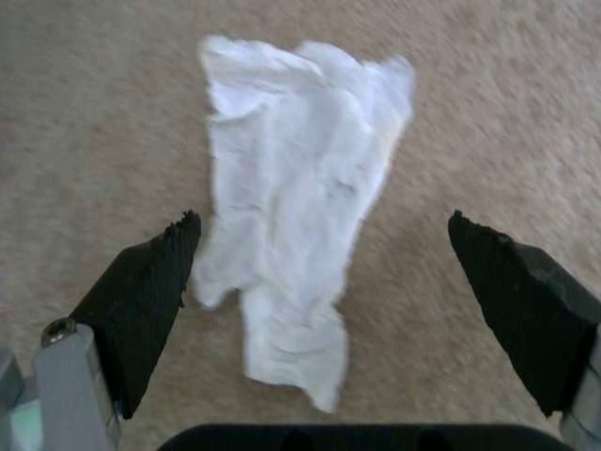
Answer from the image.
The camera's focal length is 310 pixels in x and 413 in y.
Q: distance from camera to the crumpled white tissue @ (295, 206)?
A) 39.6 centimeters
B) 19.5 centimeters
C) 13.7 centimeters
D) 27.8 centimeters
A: C)
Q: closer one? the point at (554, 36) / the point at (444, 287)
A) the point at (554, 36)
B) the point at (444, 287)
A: B)
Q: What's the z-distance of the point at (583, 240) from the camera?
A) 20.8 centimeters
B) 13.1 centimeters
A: B)
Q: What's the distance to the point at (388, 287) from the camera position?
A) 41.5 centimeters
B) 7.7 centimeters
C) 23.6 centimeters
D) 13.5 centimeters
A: D)
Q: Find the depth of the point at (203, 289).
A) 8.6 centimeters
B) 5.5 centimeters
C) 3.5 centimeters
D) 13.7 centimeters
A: D)
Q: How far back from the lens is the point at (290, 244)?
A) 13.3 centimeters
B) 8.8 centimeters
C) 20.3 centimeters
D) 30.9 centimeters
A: A)
